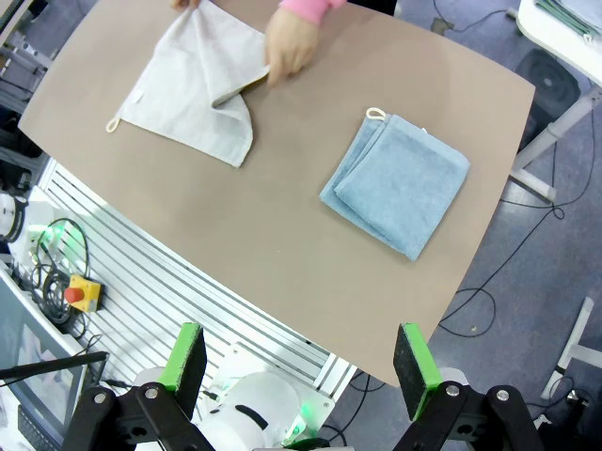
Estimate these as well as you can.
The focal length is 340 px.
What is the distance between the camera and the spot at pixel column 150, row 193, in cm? Somewhere near 60 cm.
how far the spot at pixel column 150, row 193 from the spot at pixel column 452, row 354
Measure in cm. ~127 cm
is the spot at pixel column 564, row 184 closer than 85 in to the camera Yes.
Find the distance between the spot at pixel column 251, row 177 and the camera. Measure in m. Its depth is about 0.56 m.
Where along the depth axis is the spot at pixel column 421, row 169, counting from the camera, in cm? The depth is 50 cm.
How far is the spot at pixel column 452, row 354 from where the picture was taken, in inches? I'd say 50 in.
